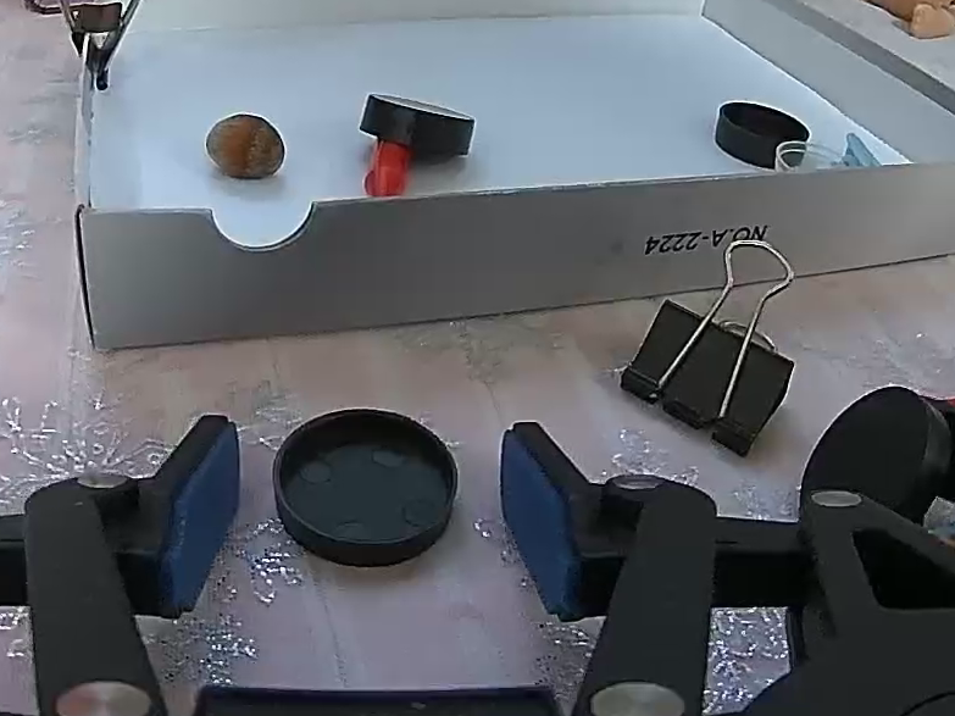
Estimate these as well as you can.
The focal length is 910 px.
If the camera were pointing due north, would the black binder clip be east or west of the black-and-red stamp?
east

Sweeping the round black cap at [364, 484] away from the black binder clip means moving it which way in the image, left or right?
left

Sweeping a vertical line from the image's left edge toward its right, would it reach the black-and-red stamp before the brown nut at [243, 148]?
no

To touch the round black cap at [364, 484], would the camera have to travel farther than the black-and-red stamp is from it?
no

